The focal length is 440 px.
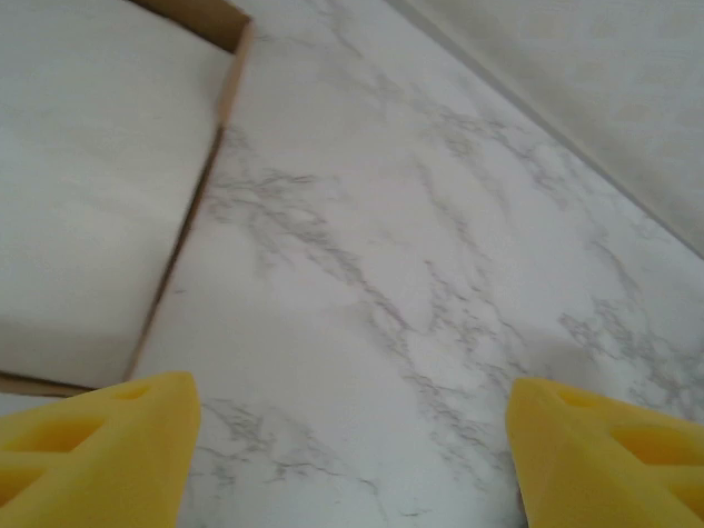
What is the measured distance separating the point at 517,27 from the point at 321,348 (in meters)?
0.314

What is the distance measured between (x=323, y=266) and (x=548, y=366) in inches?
9.02

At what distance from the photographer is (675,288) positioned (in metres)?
0.491

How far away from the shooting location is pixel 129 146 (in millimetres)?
227

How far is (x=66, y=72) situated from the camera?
0.709 ft

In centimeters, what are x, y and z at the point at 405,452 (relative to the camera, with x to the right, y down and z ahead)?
(3.8, 13.3, 30.6)

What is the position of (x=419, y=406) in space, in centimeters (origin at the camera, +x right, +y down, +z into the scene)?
(4.9, 10.3, 31.7)

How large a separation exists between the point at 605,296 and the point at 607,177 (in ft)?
0.424

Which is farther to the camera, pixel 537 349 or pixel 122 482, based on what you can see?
pixel 537 349

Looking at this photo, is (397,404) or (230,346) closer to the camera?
(230,346)

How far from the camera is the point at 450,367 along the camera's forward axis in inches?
13.14

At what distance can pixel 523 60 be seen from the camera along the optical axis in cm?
39.4

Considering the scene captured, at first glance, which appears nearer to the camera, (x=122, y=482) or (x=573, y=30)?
(x=122, y=482)

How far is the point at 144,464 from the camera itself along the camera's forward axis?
0.071 meters

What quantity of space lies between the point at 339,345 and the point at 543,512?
22.1 centimetres

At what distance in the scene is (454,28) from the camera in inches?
15.07

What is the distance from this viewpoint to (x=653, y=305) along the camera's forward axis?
18.37 inches
